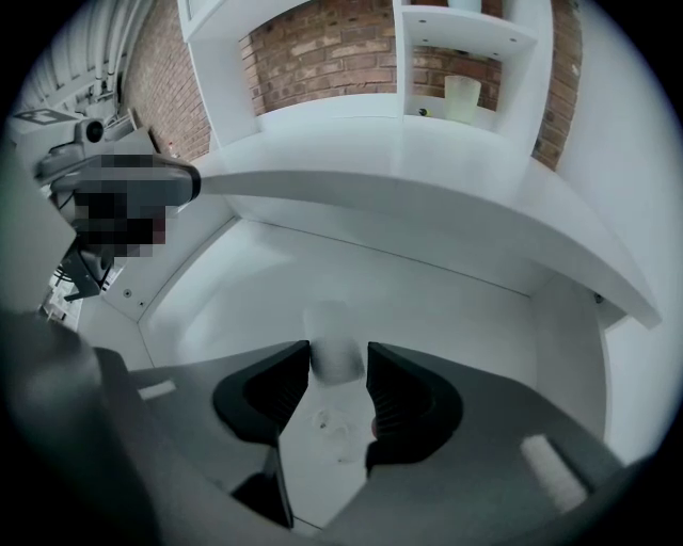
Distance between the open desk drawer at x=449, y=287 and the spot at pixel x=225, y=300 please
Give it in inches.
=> Approximately 10.4 inches.
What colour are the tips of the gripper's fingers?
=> The tips of the gripper's fingers are black.
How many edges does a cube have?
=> Twelve edges
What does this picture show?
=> A wide-angle view past a gripper's two dark fingers into an open white drawer or compartment, with white shelves and a brick wall behind it.
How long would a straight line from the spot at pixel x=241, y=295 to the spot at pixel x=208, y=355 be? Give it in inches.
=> Estimated: 3.1 inches.
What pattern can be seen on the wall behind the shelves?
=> The wall has a pattern of bricks laid in rows.
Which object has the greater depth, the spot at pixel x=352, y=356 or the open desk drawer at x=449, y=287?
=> Farther: the open desk drawer at x=449, y=287
